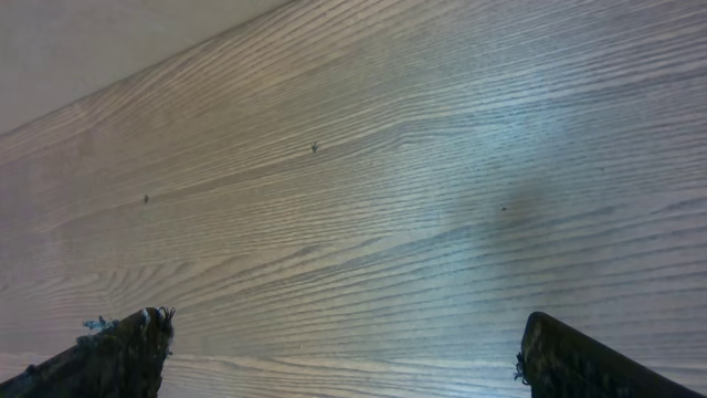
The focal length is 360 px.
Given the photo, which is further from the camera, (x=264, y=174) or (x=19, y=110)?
(x=19, y=110)

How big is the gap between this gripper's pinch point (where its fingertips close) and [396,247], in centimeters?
25.1

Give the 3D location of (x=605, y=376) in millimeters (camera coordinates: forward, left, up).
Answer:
(65, -47, -33)

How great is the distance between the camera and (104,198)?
20.21 inches

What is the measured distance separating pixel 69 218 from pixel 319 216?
17.40 inches

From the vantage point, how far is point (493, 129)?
0.993ft

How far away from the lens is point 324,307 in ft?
1.233

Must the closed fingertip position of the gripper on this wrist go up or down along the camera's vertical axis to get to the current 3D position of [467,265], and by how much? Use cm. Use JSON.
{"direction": "down", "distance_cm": 2.6}

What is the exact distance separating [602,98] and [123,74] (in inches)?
21.49

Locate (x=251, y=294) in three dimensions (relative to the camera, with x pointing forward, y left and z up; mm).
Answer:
(414, 115, -113)

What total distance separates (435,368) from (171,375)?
1.170ft

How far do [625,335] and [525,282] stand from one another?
0.078 metres

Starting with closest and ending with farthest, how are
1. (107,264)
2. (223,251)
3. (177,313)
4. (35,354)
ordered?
(223,251)
(177,313)
(107,264)
(35,354)

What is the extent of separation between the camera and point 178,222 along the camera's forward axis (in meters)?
0.455

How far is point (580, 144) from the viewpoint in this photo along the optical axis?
278mm

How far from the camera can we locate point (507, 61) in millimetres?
295

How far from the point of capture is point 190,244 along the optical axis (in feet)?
1.473

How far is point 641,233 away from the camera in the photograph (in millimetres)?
265

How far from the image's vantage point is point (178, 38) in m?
0.412

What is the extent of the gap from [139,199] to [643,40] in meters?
0.560

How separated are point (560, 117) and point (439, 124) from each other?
9.5cm

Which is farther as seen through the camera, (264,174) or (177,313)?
(177,313)

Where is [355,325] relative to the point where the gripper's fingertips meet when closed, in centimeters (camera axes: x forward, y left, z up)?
(26.8, -0.5, -9.6)

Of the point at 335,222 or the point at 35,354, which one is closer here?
the point at 335,222

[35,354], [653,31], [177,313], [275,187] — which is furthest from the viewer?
[35,354]

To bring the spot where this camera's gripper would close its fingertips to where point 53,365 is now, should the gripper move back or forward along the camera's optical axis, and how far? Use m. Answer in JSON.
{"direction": "back", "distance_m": 0.031}

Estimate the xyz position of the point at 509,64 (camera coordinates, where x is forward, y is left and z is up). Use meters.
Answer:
(0.295, -0.132, 0.109)
